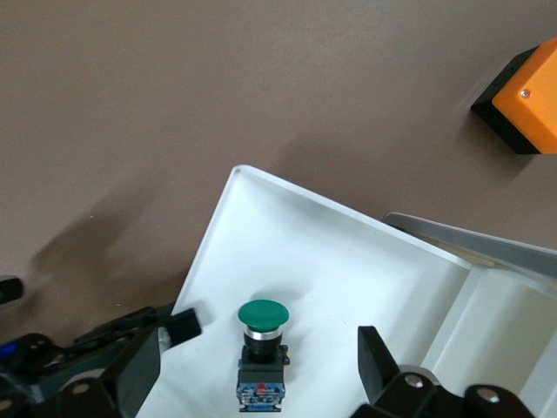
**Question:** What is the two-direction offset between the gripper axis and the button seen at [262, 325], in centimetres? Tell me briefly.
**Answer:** Move 0.2 centimetres left and 3.1 centimetres down.

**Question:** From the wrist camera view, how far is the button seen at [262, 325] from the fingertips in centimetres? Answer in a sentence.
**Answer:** The straight-line distance between the gripper tips and the button seen at [262, 325] is 8.0 centimetres.

